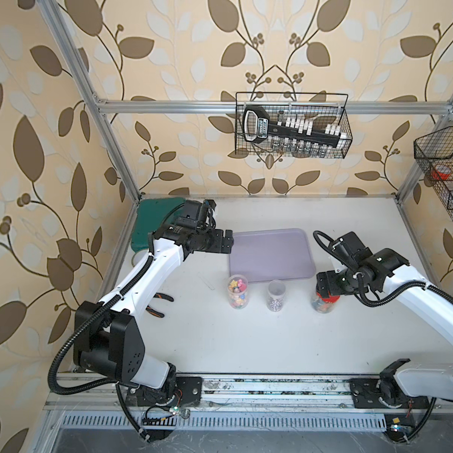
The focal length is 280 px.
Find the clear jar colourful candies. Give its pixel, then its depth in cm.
(238, 284), 86.7 cm
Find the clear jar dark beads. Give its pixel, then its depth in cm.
(276, 291), 86.5 cm
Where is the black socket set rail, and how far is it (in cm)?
(289, 135), 86.8 cm
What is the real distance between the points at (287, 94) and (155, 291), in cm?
74.5
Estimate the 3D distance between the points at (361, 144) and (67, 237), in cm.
105.0
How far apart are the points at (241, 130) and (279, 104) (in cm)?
15.5
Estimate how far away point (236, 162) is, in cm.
112.3
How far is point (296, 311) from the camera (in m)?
0.903
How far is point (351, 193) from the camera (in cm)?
125.3
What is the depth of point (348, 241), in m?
0.638
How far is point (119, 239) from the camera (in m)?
1.146
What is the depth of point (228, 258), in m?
1.018
